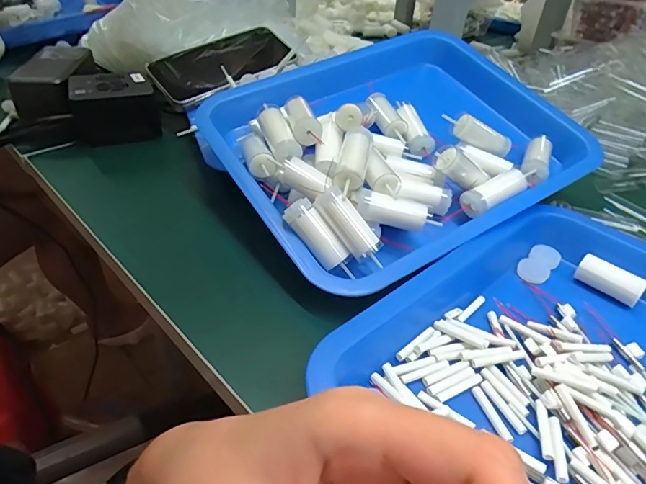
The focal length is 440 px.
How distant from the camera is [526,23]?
32.07 inches

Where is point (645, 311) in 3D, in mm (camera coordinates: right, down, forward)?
(218, 47, 298)

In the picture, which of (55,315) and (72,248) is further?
(55,315)

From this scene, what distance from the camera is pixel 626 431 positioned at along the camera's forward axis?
0.694 feet

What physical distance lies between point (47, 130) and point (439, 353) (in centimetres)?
41.2

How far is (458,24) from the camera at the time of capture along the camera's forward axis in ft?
1.747

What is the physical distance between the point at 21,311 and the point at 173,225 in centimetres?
82.4

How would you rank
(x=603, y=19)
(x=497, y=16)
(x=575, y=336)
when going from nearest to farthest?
(x=575, y=336) < (x=603, y=19) < (x=497, y=16)

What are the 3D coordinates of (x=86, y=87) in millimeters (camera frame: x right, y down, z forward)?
(-228, -149, 425)

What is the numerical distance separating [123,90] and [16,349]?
56.6 cm

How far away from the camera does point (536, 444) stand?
210mm

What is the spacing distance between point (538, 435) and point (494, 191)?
175 millimetres

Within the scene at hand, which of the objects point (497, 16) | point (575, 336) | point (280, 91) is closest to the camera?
point (575, 336)

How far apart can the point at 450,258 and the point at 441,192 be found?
0.069 meters

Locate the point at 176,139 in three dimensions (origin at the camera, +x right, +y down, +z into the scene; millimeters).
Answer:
(-141, -99, 423)

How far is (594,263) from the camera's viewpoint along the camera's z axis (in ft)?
0.996

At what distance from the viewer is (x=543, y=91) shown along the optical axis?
51.1 cm

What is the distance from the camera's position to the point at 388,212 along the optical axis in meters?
0.298

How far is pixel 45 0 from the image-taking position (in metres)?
0.762

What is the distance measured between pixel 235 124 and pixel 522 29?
2.283 ft

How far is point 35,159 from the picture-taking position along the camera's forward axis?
41.3cm

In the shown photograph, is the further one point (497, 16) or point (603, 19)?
point (497, 16)

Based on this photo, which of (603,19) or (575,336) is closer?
(575,336)
